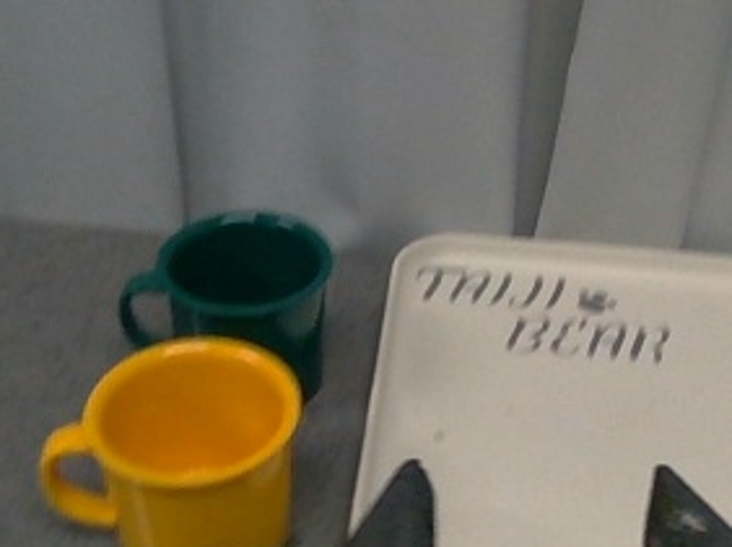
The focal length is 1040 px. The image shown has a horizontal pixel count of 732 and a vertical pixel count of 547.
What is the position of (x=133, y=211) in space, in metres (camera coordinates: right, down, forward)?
(-0.134, -0.036, 0.615)

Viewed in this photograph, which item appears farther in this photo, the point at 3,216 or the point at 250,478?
the point at 3,216

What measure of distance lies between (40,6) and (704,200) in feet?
1.213

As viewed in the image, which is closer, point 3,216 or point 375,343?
point 375,343

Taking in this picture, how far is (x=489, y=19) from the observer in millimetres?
514

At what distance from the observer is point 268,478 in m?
0.371

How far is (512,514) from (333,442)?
0.090 meters

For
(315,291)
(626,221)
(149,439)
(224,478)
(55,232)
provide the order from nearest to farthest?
(224,478) → (149,439) → (315,291) → (626,221) → (55,232)

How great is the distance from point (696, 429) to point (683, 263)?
0.132 meters

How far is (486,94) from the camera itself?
1.766 ft

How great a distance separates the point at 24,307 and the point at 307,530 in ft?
0.736

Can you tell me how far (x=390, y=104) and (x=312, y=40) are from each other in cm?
5.2

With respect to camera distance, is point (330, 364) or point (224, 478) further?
point (330, 364)

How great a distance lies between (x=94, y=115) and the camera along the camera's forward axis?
58.1cm

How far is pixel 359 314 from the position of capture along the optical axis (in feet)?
1.820

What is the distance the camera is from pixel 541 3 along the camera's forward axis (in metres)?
0.521

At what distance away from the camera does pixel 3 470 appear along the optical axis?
1.482 feet

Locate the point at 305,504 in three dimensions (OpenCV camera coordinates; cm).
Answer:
(-2.5, 9.7, 43.3)

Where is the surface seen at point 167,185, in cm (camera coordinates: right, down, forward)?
(-11.2, -5.0, 60.1)

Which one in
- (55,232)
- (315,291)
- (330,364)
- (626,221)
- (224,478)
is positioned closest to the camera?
(224,478)

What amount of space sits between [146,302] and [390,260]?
14.6 cm

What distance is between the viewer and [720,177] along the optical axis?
0.560 m

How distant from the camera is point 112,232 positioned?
62.3 centimetres
